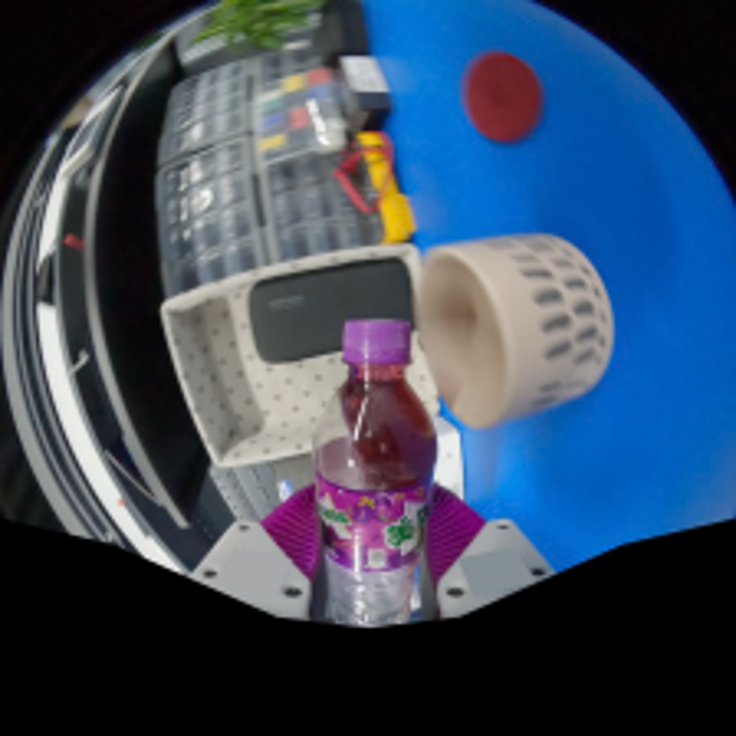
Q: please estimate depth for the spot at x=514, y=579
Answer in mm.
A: 56 mm.
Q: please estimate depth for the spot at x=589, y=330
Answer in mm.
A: 102 mm.
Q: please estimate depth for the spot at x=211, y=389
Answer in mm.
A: 392 mm.
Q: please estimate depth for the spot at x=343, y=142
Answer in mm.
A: 322 mm.
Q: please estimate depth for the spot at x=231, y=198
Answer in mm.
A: 358 mm.
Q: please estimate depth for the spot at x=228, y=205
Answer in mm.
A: 360 mm.
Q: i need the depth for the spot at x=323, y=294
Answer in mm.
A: 339 mm.
